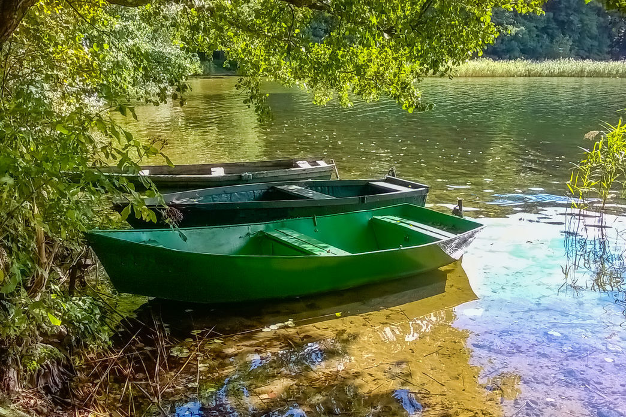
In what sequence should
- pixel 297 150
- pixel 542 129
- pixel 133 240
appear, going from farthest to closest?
pixel 542 129 > pixel 297 150 > pixel 133 240

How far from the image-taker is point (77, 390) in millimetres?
4064

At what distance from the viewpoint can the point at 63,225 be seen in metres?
3.65

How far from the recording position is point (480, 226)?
7683mm

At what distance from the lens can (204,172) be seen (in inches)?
404

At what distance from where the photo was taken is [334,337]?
579 cm

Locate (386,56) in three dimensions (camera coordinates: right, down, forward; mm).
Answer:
(892, -1854, 6804)

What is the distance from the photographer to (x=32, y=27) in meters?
5.54

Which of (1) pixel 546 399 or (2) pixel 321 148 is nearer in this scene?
(1) pixel 546 399

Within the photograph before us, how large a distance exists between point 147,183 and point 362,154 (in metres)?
12.7

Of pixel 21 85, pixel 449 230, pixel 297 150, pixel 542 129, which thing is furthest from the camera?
pixel 542 129

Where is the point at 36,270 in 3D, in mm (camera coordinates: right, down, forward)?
(-1812, 407, 3703)

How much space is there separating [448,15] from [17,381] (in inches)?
192

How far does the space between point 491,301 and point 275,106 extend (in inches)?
821

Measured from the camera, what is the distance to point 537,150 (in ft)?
54.2

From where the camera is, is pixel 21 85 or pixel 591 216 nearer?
pixel 21 85

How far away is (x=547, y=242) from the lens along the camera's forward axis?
8.94m

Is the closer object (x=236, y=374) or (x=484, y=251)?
(x=236, y=374)

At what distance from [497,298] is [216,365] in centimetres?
368

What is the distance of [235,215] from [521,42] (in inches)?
2065

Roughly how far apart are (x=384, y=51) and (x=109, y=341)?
4.43 metres

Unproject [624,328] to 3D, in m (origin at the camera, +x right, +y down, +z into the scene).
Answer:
(3.41, 1.31, 6.20)

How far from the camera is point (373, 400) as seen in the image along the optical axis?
4.61 meters
